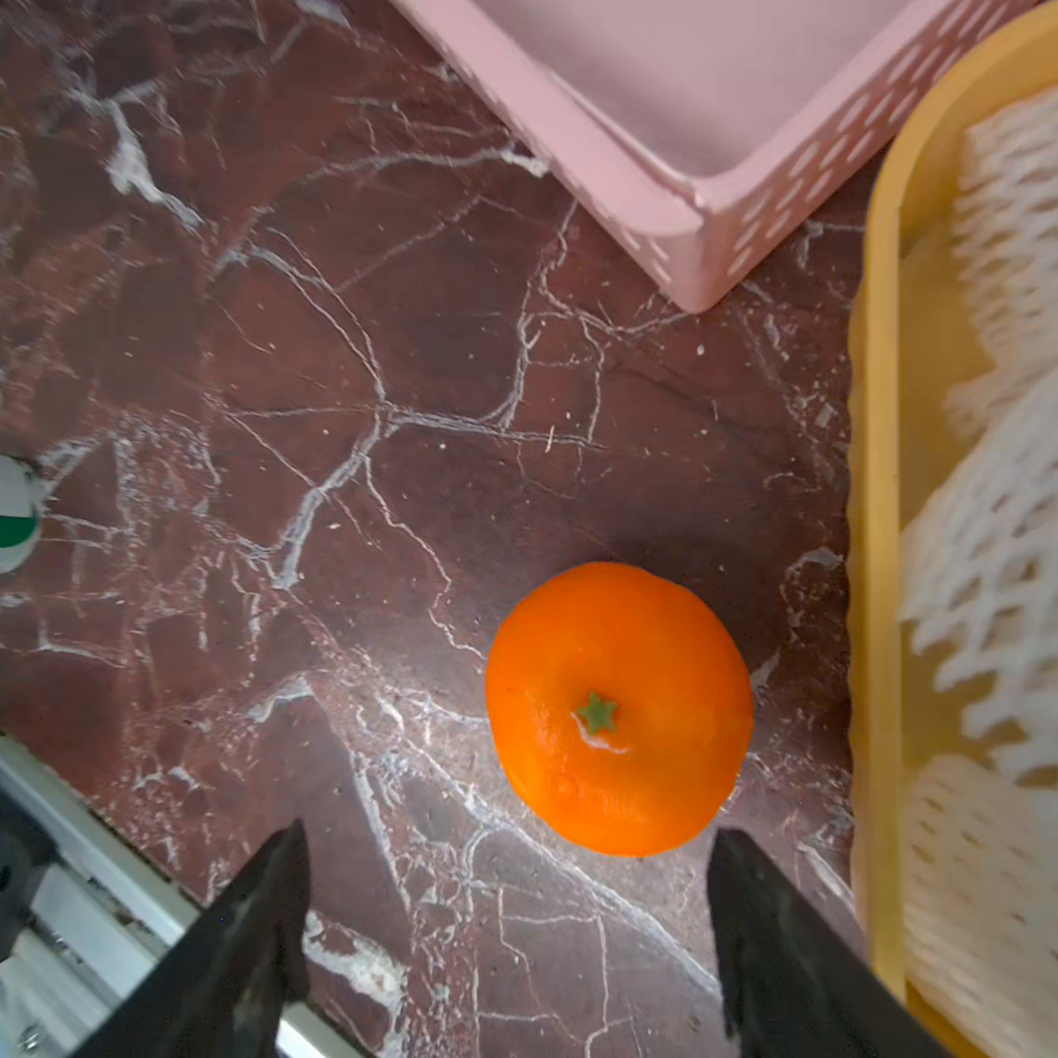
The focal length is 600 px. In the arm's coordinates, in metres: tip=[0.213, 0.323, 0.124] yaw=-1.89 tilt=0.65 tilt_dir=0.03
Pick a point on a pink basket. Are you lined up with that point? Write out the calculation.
Pink basket: pixel (702, 115)
Going straight down, the gripper lands at: (566, 763)
Error right in the picture: about 0.044 m
Error up in the picture: about 0.197 m
Picture right, in the arm's axes = (cos(yaw), sin(yaw)) = (cos(-1.89), sin(-1.89)) = (-0.314, -0.949)
Picture up, in the arm's axes = (-sin(yaw), cos(yaw)) = (0.949, -0.314)
Move = error right * picture right + error up * picture up = 0.044 * (-0.314, -0.949) + 0.197 * (0.949, -0.314) = (0.173, -0.104) m
Goal = tip + move = (0.213, 0.323) + (0.173, -0.104) = (0.386, 0.219) m
Distance to move = sqrt(0.173^2 + (-0.104)^2) = 0.202 m
Lined up (within 0.02 m)? 0.202 >= 0.02, so no
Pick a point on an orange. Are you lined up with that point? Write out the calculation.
Orange: pixel (619, 685)
Going straight down, the gripper lands at: (566, 763)
Error right in the picture: about 0.015 m
Error up in the picture: about 0.020 m
Picture right, in the arm's axes = (cos(yaw), sin(yaw)) = (cos(-1.89), sin(-1.89)) = (-0.314, -0.949)
Picture up, in the arm's axes = (-sin(yaw), cos(yaw)) = (0.949, -0.314)
Move = error right * picture right + error up * picture up = 0.015 * (-0.314, -0.949) + 0.020 * (0.949, -0.314) = (0.014, -0.021) m
Goal = tip + move = (0.213, 0.323) + (0.014, -0.021) = (0.227, 0.302) m
Distance to move = sqrt(0.014^2 + (-0.021)^2) = 0.025 m
Lined up (within 0.02 m)? 0.025 >= 0.02, so no
